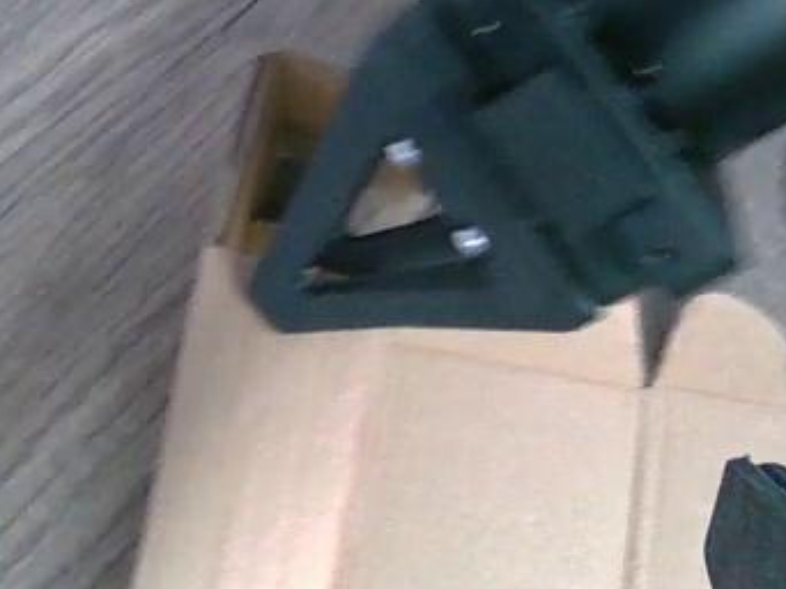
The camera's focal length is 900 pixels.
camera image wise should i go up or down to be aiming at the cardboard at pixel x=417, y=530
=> down
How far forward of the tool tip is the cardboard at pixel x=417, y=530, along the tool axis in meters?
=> 0.143
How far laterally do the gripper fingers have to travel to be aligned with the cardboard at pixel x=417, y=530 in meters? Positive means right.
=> 0.030
